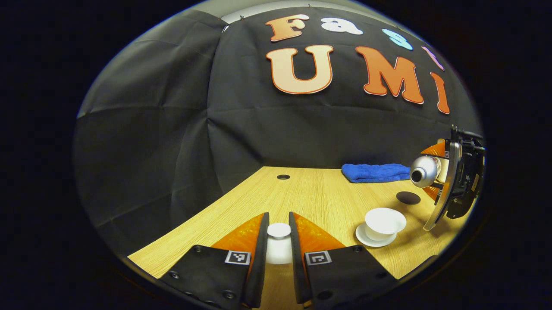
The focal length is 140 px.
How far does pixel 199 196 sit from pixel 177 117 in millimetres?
427

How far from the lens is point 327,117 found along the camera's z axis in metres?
0.540

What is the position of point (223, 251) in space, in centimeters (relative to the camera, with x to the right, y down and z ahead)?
(-3.4, 6.7, 6.3)

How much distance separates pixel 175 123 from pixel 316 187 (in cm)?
61.3

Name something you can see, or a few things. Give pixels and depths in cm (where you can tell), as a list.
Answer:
- white teacup lid (278,243): 9.4 cm
- wooden worktop (310,193): 40.2 cm
- round dark coaster (408,197)
- folded blue towel (375,172): 45.7 cm

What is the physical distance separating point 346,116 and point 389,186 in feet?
1.230

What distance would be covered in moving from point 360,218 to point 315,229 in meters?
0.234

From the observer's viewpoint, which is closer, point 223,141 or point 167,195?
point 167,195

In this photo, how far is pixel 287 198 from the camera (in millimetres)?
382

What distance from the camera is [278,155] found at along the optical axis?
0.652 meters

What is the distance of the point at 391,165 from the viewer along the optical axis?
48.1 centimetres

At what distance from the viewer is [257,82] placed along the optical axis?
0.540 meters

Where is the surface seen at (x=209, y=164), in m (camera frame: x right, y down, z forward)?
(-0.344, 0.035, 0.645)

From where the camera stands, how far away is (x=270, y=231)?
0.106 meters

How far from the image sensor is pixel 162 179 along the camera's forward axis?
1.267 ft

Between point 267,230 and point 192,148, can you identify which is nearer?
point 267,230

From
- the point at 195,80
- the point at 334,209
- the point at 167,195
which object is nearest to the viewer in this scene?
the point at 334,209

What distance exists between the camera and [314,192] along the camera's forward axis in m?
0.411
